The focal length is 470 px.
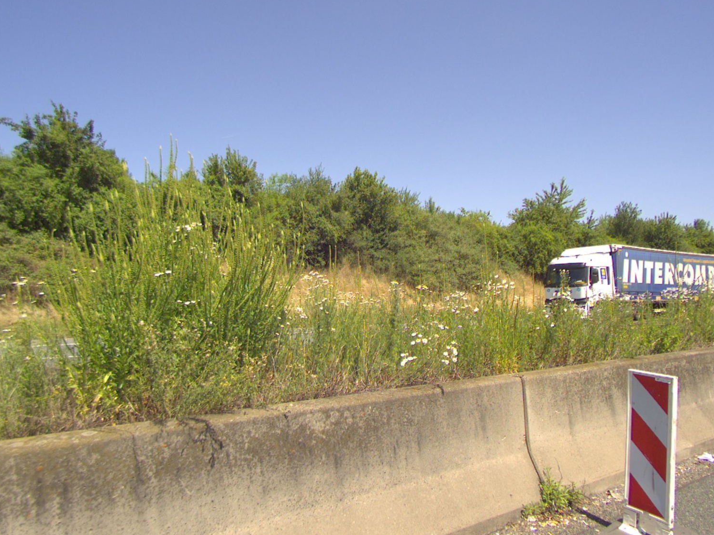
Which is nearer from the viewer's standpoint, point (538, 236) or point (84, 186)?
point (84, 186)

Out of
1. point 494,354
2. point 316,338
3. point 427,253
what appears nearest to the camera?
point 316,338

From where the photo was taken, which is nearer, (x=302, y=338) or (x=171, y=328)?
(x=171, y=328)

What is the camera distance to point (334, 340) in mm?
3519

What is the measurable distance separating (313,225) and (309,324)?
92.6ft

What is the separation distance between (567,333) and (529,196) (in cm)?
4705

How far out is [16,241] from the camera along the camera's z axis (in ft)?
68.9

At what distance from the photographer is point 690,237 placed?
66.5 meters

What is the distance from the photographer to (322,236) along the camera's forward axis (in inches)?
1239

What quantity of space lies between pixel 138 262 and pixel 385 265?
103ft

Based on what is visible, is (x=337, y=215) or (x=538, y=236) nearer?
(x=337, y=215)

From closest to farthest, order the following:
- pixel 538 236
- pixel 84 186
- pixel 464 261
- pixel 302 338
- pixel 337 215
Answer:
1. pixel 302 338
2. pixel 84 186
3. pixel 337 215
4. pixel 464 261
5. pixel 538 236

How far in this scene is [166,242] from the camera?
2912 mm

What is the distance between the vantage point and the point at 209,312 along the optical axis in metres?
2.56

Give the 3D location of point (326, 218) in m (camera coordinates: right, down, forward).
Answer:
(-2.14, -3.20, 31.85)

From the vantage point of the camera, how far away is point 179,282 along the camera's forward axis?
2.94 m

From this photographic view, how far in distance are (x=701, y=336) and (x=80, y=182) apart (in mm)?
26118

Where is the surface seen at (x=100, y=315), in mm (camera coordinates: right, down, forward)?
(-1324, 236, 2332)

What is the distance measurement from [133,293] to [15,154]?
1078 inches

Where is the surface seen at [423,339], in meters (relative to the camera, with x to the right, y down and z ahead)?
(0.49, 0.52, 3.55)

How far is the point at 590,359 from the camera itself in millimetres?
4048

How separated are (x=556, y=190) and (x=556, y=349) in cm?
5169

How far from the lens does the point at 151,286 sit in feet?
8.34
